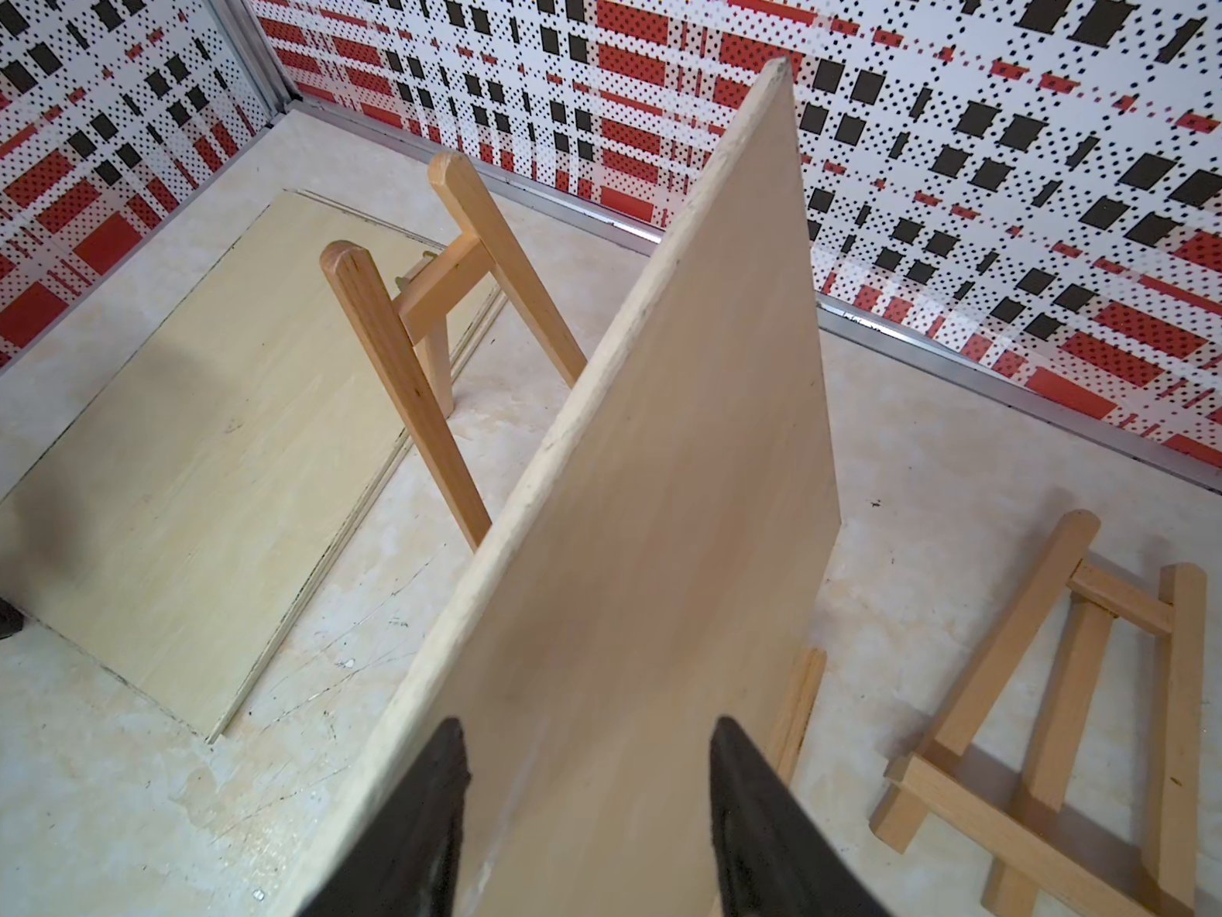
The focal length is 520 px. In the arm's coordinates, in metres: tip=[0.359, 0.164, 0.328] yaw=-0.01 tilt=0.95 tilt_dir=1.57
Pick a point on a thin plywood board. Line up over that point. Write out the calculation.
Thin plywood board: at (675, 497)
Going straight down, the gripper lands at: (585, 753)
Offset right in the picture ≈ 0.029 m
Offset up in the picture ≈ 0.067 m
Picture right, in the arm's axes = (cos(yaw), sin(yaw)) = (cos(-0.01), sin(-0.01)) = (1.000, -0.010)
Picture up, in the arm's axes = (-sin(yaw), cos(yaw)) = (0.010, 1.000)
Move = offset right × picture right + offset up × picture up = 0.029 × (1.000, -0.010) + 0.067 × (0.010, 1.000) = (0.030, 0.067) m
Goal = tip + move = (0.359, 0.164) + (0.030, 0.067) = (0.389, 0.231) m
Length of the move = √(0.030² + 0.067²) = 0.073 m
Lined up already (within 0.02 m)? 0.073 ≥ 0.02, so no
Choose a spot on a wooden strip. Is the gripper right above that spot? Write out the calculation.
Wooden strip: at (795, 698)
Going straight down, the gripper lands at: (585, 753)
Offset right in the picture ≈ 0.135 m
Offset up in the picture ≈ 0.030 m
Picture right, in the arm's axes = (cos(yaw), sin(yaw)) = (cos(-0.01), sin(-0.01)) = (1.000, -0.010)
Picture up, in the arm's axes = (-sin(yaw), cos(yaw)) = (0.010, 1.000)
Move = offset right × picture right + offset up × picture up = 0.135 × (1.000, -0.010) + 0.030 × (0.010, 1.000) = (0.135, 0.029) m
Goal = tip + move = (0.359, 0.164) + (0.135, 0.029) = (0.494, 0.193) m
Length of the move = √(0.135² + 0.029²) = 0.138 m
Lined up (within 0.02 m)? 0.138 ≥ 0.02, so no
